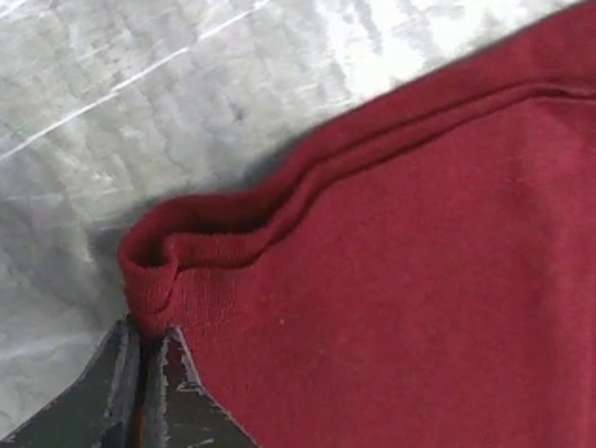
- Tell me which of the spot at pixel <135, 36> and the spot at pixel <500, 380> sits nearer to the lens.
- the spot at pixel <135, 36>
- Tell me which of the spot at pixel <72, 445> and the spot at pixel <587, 135> sits nearer to the lens.
- the spot at pixel <72, 445>
- Depth reading at the spot at pixel <470, 244>?
- 19.9 centimetres
- Distance of the spot at pixel <487, 144> from the lens?
- 18.9 centimetres
